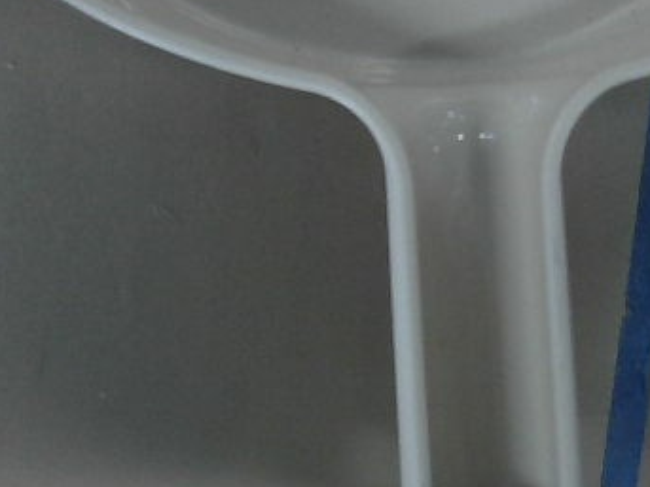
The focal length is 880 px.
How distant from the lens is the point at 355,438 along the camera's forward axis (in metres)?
0.23

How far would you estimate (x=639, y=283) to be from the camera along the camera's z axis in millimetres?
221

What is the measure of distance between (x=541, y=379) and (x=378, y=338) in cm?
9.0

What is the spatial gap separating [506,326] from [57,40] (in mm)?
142

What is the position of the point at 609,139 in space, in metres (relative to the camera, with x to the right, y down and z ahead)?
(0.072, -0.027, 0.218)

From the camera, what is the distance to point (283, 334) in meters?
0.23

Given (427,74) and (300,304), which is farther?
(300,304)

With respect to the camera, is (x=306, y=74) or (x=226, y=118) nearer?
(x=306, y=74)

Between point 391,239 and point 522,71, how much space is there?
0.06m

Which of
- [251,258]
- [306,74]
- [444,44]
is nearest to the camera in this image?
[306,74]

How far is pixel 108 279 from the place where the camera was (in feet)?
0.76

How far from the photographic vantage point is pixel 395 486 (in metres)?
0.23

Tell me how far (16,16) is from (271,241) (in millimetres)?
83

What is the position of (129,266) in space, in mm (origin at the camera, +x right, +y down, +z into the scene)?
(-49, 6, 231)

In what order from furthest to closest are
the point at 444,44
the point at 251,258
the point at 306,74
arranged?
1. the point at 251,258
2. the point at 444,44
3. the point at 306,74

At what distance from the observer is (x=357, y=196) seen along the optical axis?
22.5cm

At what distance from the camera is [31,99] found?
0.749ft

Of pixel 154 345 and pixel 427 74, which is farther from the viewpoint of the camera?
pixel 154 345

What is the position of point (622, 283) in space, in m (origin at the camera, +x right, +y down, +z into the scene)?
(0.077, 0.010, 0.221)

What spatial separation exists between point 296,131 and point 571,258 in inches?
3.05

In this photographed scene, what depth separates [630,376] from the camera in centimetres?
22.4

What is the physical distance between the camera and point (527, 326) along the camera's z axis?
0.466 feet

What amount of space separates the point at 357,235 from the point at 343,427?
51 mm
